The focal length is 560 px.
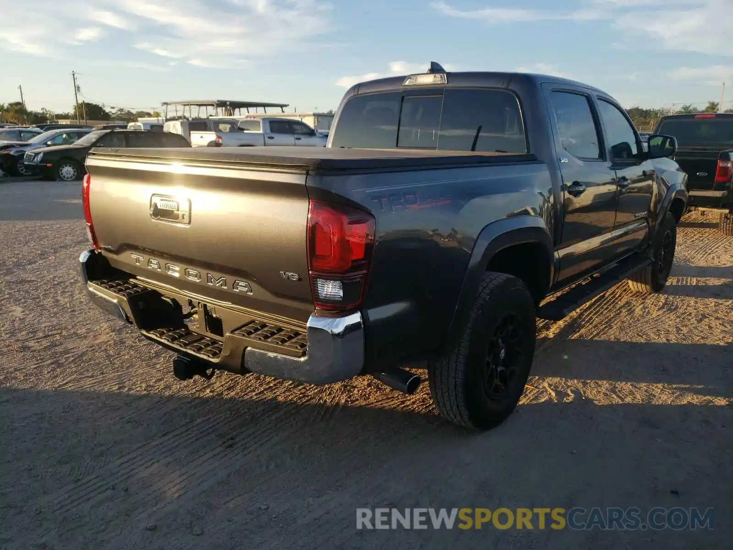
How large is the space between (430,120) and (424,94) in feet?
0.67

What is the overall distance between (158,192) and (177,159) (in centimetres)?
22

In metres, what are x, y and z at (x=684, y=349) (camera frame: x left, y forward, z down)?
(-2.58, 4.56, 0.60)

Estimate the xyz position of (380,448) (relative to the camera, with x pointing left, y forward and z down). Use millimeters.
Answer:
(-80, 3115, 962)

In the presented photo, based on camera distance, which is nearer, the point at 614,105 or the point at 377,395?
the point at 377,395

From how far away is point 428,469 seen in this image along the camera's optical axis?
116 inches

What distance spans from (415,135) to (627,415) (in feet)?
7.90

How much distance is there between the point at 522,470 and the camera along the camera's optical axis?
2.94 metres

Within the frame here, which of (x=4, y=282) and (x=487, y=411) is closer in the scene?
(x=487, y=411)

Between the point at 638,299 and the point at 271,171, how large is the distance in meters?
4.89

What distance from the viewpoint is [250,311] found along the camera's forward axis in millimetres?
2688

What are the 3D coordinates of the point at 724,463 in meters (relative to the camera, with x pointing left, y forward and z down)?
(-1.92, 3.01, 1.01)

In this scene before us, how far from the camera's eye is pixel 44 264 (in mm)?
6883

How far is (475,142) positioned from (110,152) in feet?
7.67

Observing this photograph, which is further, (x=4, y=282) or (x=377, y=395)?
(x=4, y=282)

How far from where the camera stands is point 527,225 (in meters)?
3.22

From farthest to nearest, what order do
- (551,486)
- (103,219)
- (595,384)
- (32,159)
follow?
(32,159)
(595,384)
(103,219)
(551,486)

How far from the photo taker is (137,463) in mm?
2928

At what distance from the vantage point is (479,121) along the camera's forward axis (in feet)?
12.8

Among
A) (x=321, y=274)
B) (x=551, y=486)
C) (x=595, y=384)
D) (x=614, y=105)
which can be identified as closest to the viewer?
(x=321, y=274)

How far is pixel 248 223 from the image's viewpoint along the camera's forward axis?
2.48 meters

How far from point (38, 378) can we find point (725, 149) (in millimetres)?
10455

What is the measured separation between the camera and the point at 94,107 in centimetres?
7388
